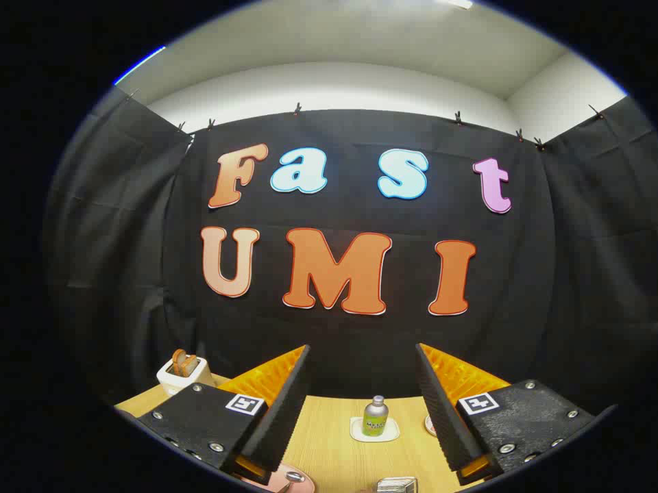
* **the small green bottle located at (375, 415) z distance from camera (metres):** 0.366
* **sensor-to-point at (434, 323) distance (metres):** 0.676
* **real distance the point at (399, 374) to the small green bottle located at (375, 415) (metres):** 0.353
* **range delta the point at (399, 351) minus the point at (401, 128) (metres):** -0.103
